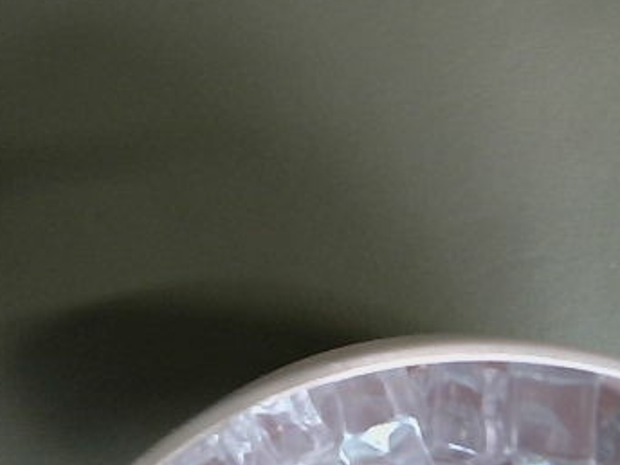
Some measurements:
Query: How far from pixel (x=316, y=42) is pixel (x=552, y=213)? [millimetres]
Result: 87 mm
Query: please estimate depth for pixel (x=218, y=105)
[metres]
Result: 0.248 m
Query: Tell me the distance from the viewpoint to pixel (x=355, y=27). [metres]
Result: 0.246 m
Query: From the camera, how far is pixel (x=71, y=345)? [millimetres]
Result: 256 mm
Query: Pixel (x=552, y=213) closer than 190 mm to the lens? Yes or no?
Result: no
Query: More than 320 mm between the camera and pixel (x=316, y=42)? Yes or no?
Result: no
